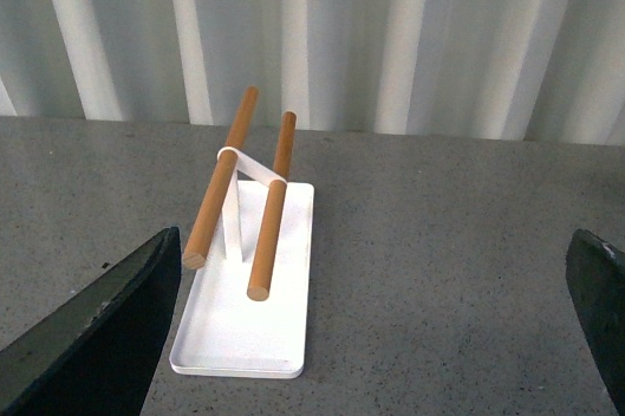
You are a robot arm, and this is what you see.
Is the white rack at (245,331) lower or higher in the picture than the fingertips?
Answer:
lower
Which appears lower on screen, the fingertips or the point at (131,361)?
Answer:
the point at (131,361)
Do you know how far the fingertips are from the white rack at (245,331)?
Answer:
0.337 m
